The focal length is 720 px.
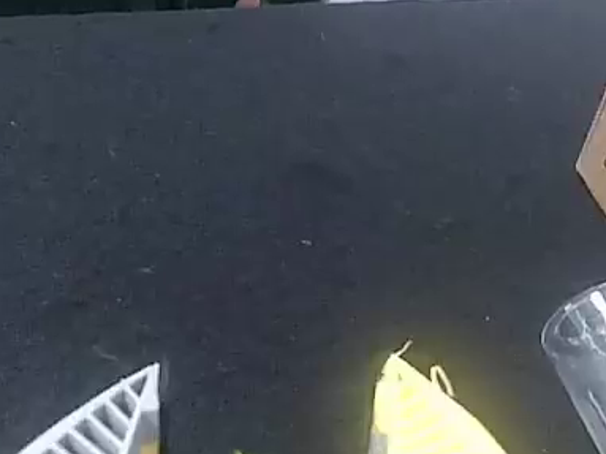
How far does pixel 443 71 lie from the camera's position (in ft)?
1.347

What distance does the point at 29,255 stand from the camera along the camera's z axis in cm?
28.7

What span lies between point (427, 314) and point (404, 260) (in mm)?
29

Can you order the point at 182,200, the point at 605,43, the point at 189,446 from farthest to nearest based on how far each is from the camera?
the point at 605,43 → the point at 182,200 → the point at 189,446

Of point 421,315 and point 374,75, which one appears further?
point 374,75

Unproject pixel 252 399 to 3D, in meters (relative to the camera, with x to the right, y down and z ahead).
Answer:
(-0.017, 0.059, 0.244)

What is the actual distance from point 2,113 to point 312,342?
20.7 cm

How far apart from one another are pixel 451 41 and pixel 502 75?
4.1 cm

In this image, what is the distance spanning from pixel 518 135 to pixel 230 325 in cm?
18.7

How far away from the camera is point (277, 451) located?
9.06 inches

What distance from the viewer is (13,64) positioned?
39.2 centimetres

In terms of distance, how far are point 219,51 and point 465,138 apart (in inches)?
5.78

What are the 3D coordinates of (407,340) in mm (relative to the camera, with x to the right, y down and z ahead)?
(39, 42, 268)

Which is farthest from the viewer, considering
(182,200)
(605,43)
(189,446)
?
(605,43)

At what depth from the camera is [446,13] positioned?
460 millimetres

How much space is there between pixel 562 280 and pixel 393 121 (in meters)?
0.122

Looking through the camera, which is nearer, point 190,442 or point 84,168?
point 190,442

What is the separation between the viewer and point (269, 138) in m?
0.357

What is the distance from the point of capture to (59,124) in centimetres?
35.4

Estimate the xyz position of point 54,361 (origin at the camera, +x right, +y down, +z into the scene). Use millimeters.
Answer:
(-88, 48, 249)

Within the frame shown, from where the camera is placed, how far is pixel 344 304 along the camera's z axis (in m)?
0.280

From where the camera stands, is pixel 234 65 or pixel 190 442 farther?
pixel 234 65

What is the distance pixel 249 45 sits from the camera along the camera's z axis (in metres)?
0.420
